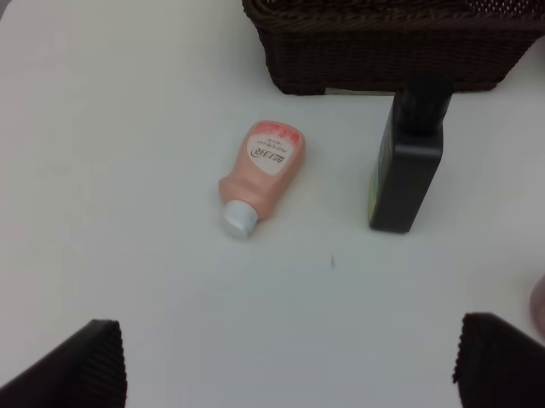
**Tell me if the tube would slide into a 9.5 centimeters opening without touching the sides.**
Yes.

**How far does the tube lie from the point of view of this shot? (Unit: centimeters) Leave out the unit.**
42.7

